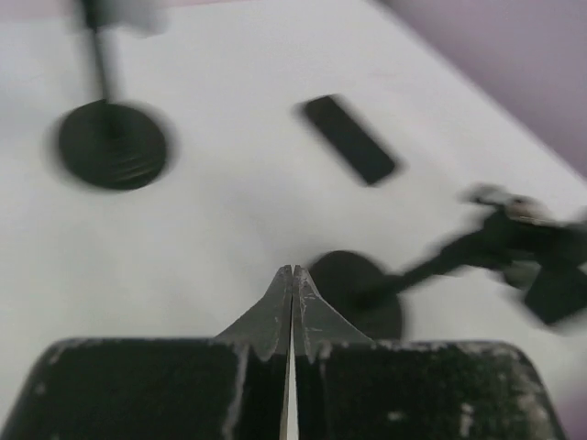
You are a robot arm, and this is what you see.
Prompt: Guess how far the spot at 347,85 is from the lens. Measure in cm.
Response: 53.3 centimetres

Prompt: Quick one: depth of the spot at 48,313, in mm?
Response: 267 millimetres

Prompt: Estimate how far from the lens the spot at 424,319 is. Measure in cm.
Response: 35.4 centimetres

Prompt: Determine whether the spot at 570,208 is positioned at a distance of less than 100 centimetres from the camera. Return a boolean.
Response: true

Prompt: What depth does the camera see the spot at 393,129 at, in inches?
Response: 19.9 inches

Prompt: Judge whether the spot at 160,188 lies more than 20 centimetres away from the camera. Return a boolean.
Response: true

